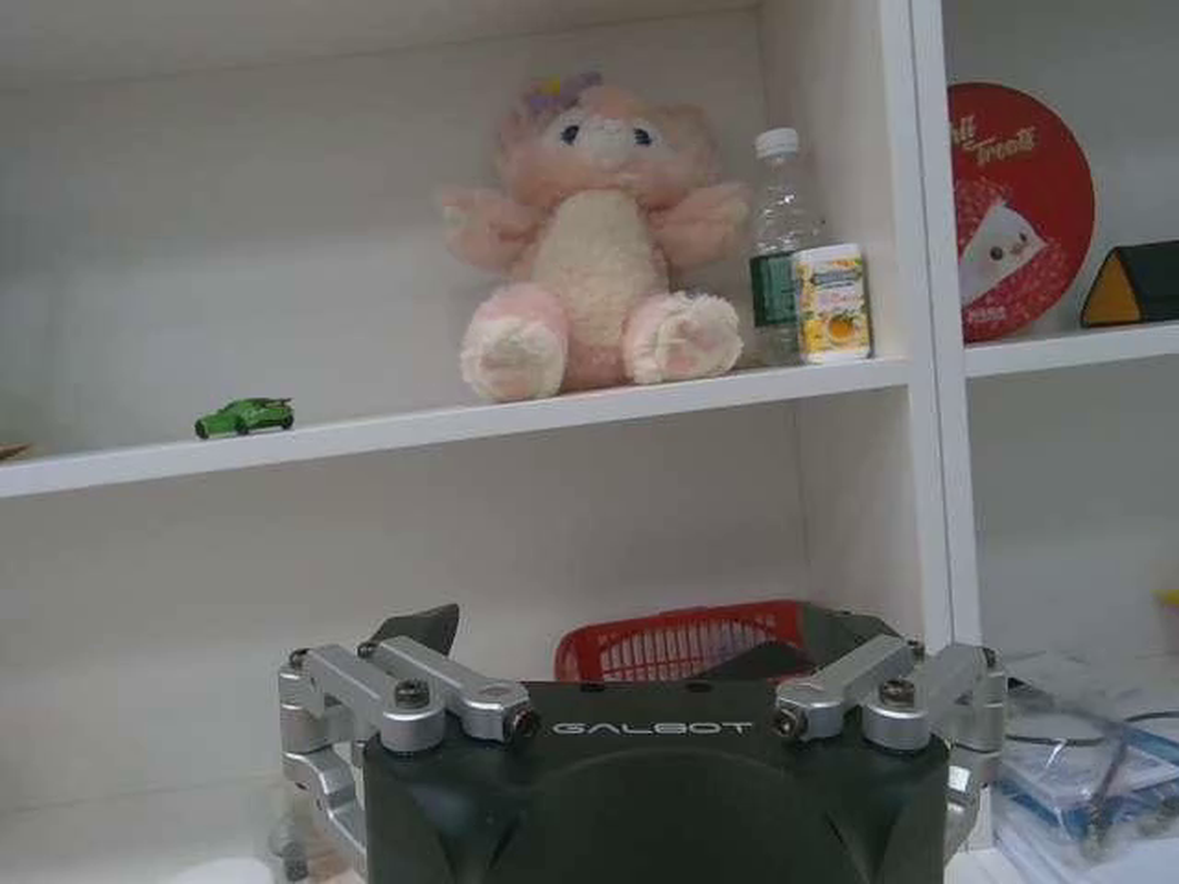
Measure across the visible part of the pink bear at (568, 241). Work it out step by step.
Real span ≈ 22.8 cm
Edge pixels: (457, 255), (745, 219)
Span in pixels = sqrt((745 - 457)^2 + (255 - 219)^2) = 290 px
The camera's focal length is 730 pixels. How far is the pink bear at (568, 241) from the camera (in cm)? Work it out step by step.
Depth = focal length * real span / span in pixels = 730 * 22.8 / 290 = 57.4 cm
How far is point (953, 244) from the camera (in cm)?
45.4
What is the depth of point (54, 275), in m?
0.659
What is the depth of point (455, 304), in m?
0.677
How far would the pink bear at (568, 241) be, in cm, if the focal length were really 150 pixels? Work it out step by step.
Depth = focal length * real span / span in pixels = 150 * 22.8 / 290 = 11.8 cm
